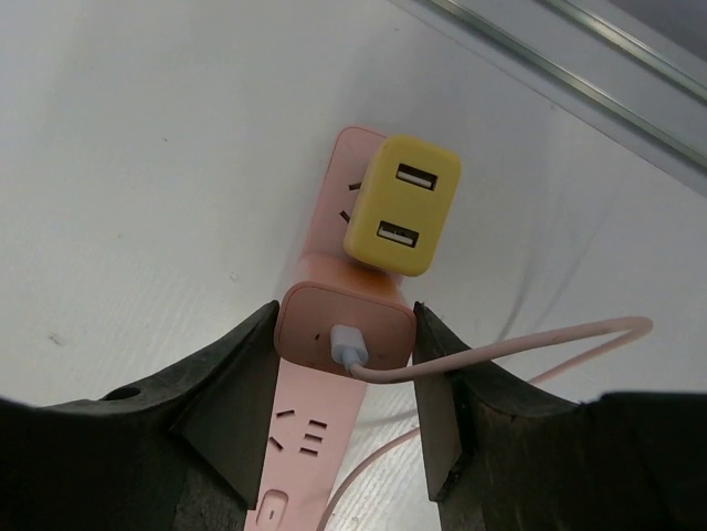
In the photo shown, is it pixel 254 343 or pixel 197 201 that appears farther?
pixel 197 201

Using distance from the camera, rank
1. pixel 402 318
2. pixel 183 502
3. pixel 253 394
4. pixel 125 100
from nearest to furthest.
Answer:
pixel 183 502 < pixel 253 394 < pixel 402 318 < pixel 125 100

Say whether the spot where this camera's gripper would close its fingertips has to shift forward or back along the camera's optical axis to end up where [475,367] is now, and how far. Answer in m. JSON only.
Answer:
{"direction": "back", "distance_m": 0.057}

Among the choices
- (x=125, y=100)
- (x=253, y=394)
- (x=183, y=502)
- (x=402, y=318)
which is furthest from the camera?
(x=125, y=100)

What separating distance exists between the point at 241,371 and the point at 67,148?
15.9 cm

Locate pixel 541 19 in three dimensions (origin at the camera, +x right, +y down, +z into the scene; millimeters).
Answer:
(84, -113, 199)

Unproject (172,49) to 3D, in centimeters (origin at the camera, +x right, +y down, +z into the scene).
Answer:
(-8.4, -9.5, 19.0)

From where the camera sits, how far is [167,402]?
0.070 meters

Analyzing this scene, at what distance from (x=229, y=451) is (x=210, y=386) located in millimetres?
17

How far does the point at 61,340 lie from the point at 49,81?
4.57 inches

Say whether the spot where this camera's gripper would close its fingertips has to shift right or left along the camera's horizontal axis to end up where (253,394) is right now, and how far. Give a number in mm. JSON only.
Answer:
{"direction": "left", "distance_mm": 21}

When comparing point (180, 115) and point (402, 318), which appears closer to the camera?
point (402, 318)

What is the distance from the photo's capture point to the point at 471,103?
0.197 metres

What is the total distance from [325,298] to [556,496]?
9.3 cm

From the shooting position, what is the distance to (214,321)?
0.201 metres

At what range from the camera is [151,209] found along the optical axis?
195mm

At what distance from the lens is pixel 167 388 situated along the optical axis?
0.079 m

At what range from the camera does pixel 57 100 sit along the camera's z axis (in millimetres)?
190

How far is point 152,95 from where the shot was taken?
0.627 feet

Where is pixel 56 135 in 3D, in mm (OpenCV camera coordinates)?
(-136, -57, 191)

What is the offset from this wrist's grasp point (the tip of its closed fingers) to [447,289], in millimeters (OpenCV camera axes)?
(46, -6, 54)

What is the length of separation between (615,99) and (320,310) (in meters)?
0.175

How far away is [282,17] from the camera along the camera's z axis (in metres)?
0.190

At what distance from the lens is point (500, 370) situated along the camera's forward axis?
91 mm

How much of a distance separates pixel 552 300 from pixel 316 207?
0.399ft

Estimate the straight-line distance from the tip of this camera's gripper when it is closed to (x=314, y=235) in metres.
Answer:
0.040

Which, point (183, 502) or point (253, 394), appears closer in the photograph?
point (183, 502)
